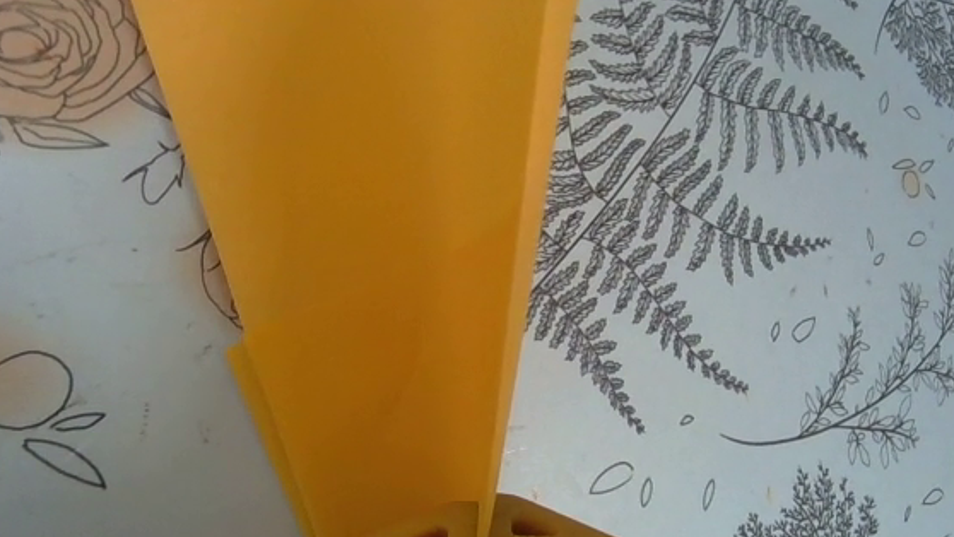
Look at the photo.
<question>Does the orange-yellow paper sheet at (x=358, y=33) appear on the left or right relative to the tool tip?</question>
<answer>left</answer>
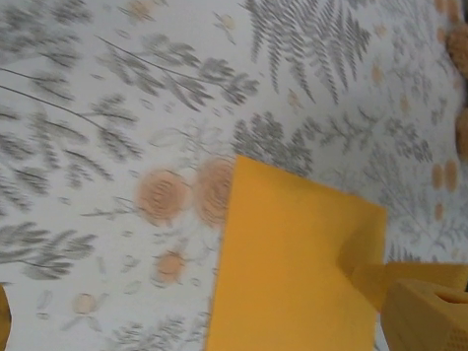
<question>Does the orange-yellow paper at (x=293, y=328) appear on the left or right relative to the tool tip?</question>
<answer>right</answer>
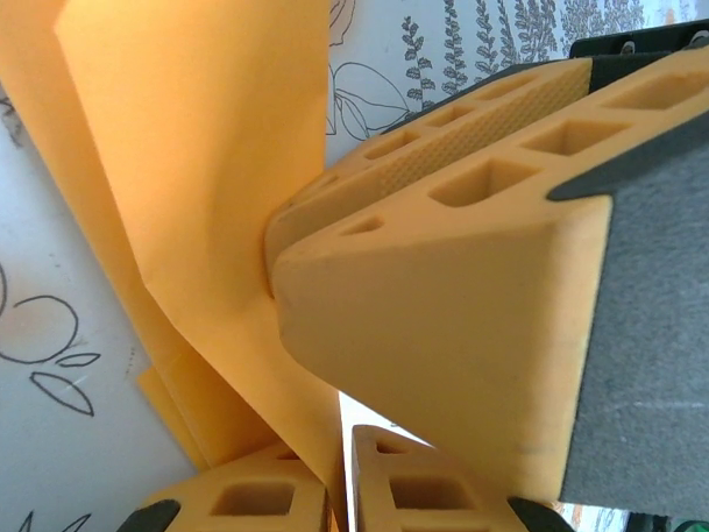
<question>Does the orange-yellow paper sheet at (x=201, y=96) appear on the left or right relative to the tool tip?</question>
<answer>left</answer>
